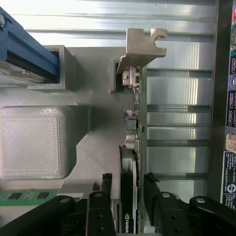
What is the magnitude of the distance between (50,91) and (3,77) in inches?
2.06

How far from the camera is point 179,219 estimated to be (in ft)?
0.25

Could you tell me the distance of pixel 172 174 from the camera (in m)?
0.23

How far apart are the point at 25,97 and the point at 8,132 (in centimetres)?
15.0

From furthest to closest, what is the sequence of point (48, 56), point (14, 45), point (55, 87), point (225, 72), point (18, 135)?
point (225, 72), point (55, 87), point (48, 56), point (14, 45), point (18, 135)

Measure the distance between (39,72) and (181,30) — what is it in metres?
0.16

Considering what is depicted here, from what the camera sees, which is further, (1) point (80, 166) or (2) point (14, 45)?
(1) point (80, 166)

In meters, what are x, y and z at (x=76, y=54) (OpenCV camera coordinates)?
(-0.044, -0.067, 0.207)

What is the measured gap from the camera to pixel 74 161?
0.08 m

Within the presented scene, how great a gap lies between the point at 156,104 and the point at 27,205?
0.557ft

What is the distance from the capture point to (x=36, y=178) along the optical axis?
0.07m

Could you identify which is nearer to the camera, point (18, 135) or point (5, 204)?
point (18, 135)

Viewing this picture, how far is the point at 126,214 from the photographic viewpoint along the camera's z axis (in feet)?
0.47

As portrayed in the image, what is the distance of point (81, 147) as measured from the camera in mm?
214

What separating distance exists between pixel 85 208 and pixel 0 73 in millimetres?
98

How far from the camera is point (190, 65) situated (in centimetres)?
21.6

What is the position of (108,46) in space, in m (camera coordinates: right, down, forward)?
(-0.010, -0.079, 0.213)

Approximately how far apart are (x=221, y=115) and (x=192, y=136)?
0.04 meters

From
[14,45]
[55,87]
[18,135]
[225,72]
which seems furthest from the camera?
[225,72]

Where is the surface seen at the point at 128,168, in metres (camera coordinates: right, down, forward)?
(0.008, 0.037, 0.141)

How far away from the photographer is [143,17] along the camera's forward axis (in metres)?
0.21

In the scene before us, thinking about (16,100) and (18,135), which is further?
(16,100)

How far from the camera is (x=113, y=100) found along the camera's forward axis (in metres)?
0.21
